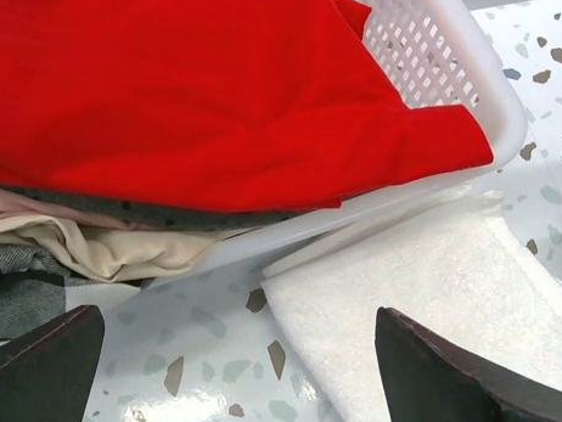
Measured from the fingertips, the white cloth at pixel (448, 265) is 21.6 cm away.
The red cloth at pixel (200, 77) lies to the gripper's left.
Distance from the fingertips to the basket at pixel (423, 38): 28.1 cm.
The along-axis distance from the fingertips to the red cloth at pixel (200, 77) works out to 17.6 cm.
